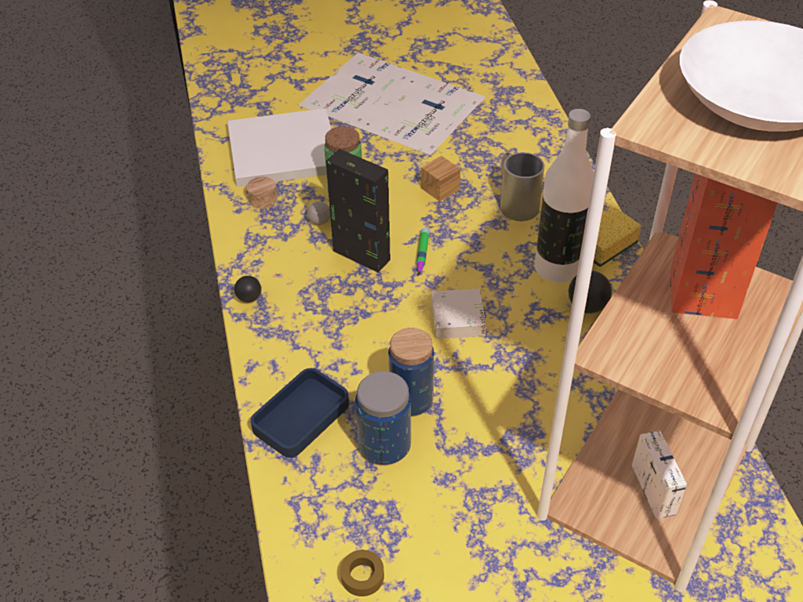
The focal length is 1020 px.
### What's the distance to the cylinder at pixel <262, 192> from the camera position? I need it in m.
Around 1.75 m.

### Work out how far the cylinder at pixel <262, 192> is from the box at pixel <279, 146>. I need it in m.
Around 0.14 m.

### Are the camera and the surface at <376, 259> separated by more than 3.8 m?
No.

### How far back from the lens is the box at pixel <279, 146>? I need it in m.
Around 1.85 m.

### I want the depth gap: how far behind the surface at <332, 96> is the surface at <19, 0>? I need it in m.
Around 1.99 m.

